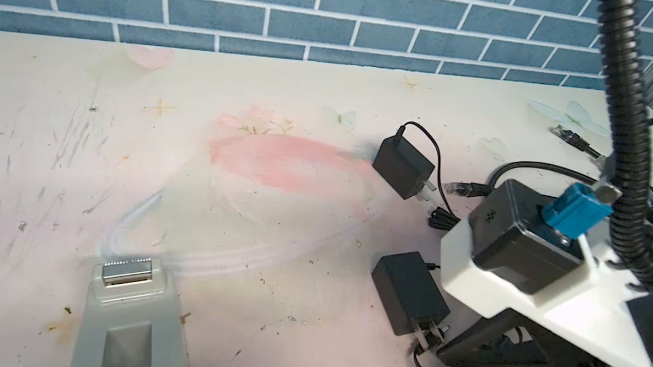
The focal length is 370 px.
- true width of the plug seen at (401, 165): 5.7 centimeters
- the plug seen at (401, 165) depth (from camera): 35.3 centimeters
